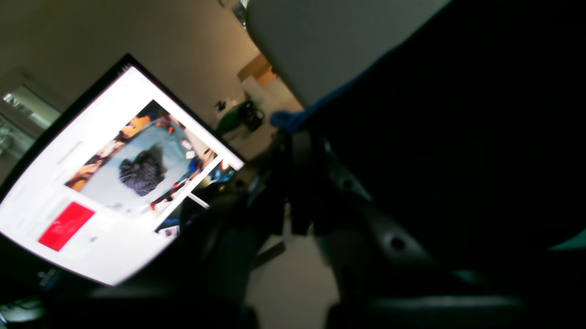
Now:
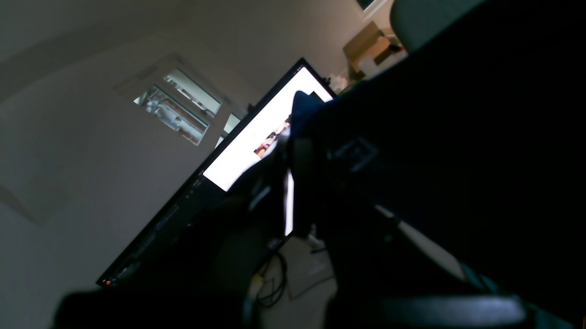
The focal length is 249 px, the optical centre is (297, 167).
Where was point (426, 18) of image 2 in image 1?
[285, 29]
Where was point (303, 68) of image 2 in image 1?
[132, 68]
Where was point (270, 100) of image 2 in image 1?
[86, 110]
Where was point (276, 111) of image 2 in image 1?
[97, 126]
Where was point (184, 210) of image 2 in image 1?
out of view
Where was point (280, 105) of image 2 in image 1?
[104, 117]
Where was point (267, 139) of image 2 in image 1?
[87, 165]
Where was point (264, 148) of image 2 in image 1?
[84, 178]
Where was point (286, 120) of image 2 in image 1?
[117, 138]
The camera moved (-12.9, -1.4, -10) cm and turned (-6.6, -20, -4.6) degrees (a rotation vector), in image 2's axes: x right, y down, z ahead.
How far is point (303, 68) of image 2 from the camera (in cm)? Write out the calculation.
Same point in image 1: (132, 68)
Lens distortion: small
Corrected for the turn = (132, 68) rotated by (6.6, 20, 4.6) degrees = (240, 41)
Disparity in x = 240 − 303 = -63 px
Pixels from centre = 240 − 297 = -57 px
Depth = (focal length × move right − pixels from centre × move ahead) ÷ disparity = (249 × (-12.9) − (-57) × (-10)) ÷ (-63) = (-3212.1 − 570) ÷ (-63) = -3782.1 ÷ (-63) = 60.0 cm
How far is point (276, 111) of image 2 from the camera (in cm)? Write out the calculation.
Same point in image 1: (97, 126)
Lens distortion: small
Corrected for the turn = (97, 126) rotated by (6.6, 20, 4.6) degrees = (213, 95)
Disparity in x = 213 − 276 = -63 px
Pixels from centre = 213 − 297 = -84 px
Depth = (focal length × move right − pixels from centre × move ahead) ÷ disparity = (249 × (-12.9) − (-84) × (-10)) ÷ (-63) = (-3212.1 − 840) ÷ (-63) = -4052.1 ÷ (-63) = 64.3 cm
